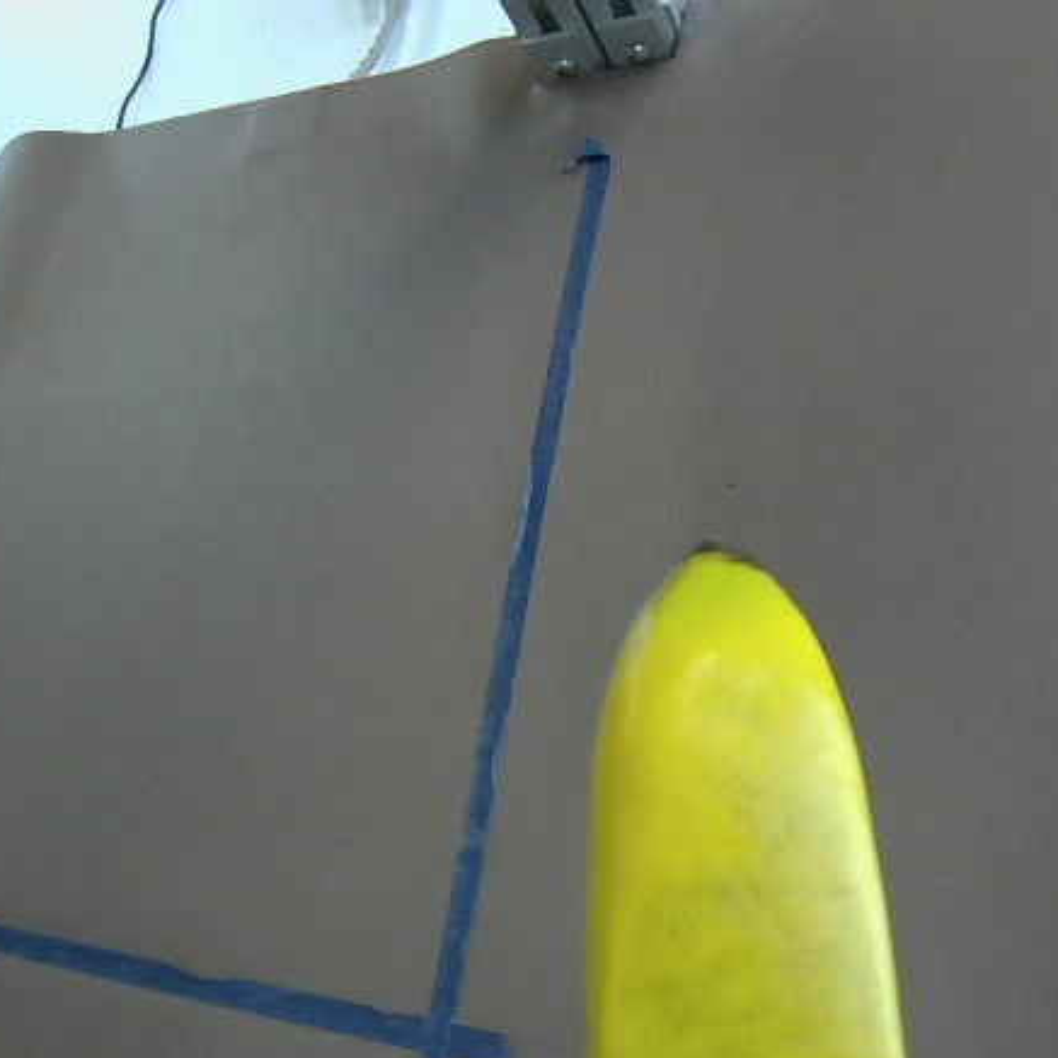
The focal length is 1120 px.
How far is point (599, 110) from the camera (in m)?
0.459
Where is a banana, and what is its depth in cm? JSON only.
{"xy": [746, 1035], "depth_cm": 10.3}
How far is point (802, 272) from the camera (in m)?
0.394
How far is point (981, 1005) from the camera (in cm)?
29.2
